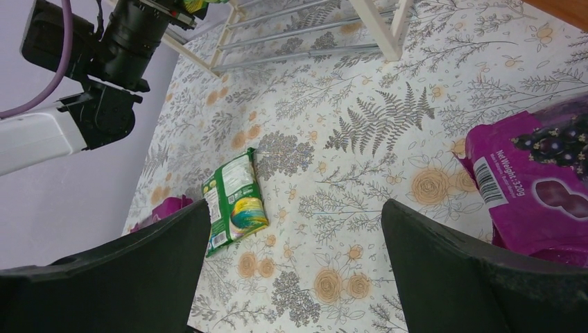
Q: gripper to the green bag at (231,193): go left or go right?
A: Left!
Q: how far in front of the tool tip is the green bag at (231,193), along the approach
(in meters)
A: About 0.207 m, forward only.
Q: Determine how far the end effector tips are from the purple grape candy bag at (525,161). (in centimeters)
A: Distance is 19.5 cm.
